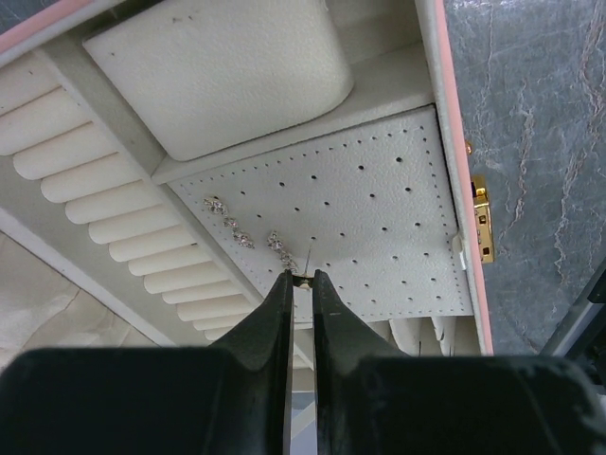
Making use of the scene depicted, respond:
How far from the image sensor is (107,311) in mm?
199

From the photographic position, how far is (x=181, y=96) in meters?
0.109

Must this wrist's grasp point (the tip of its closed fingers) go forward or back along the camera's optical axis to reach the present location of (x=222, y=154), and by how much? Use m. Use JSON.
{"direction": "back", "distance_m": 0.028}

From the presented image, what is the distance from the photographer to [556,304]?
283 mm

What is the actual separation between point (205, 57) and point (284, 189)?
4.9 centimetres

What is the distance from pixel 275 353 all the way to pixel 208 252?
9.7cm

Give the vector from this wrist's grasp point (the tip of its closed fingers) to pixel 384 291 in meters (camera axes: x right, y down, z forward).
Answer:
(0.035, 0.009, 0.013)

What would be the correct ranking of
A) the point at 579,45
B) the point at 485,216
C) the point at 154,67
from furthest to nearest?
the point at 579,45 → the point at 485,216 → the point at 154,67

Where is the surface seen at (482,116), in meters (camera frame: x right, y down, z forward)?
(0.086, -0.055, 0.181)

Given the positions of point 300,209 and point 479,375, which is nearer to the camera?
point 479,375

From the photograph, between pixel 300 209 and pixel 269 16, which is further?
pixel 300 209

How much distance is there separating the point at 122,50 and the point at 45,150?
0.067 metres

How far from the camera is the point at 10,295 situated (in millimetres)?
159

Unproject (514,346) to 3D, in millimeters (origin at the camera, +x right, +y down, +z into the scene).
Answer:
(187, 107, 334)

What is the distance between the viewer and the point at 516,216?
22.5cm

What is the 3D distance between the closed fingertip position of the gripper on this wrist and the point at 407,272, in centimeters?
4.2

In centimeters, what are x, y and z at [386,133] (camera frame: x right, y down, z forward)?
(2.2, -2.7, 10.6)

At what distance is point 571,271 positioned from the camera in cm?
25.3

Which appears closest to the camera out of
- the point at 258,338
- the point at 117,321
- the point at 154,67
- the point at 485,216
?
the point at 258,338

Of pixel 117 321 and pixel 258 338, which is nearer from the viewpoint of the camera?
pixel 258 338

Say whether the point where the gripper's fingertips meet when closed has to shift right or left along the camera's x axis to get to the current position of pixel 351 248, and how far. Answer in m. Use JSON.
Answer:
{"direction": "right", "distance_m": 0.019}

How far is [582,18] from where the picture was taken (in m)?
0.147

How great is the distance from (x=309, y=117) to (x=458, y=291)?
9.4 cm

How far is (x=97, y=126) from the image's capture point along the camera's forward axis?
0.384 ft

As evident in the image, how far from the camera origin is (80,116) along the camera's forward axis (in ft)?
0.413

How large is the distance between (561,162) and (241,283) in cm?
17.7

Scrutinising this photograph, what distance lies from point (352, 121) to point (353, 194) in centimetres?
2.8
